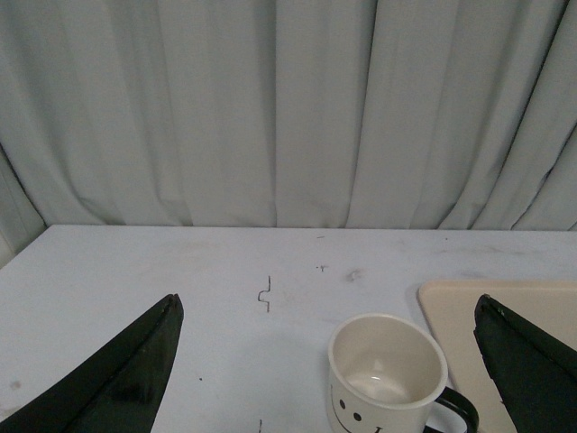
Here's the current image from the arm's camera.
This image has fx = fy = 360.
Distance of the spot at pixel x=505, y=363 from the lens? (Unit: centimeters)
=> Approx. 8.7 centimeters
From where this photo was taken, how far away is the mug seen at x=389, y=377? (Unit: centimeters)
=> Approx. 37.2 centimeters
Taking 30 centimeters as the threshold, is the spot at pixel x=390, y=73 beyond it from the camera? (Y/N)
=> Y
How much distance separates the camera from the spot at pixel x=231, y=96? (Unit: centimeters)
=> Approx. 48.0 centimeters
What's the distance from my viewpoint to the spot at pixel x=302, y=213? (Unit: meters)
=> Approx. 0.598 meters
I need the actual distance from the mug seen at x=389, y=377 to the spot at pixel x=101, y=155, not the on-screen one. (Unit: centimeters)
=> Approx. 48.7 centimeters
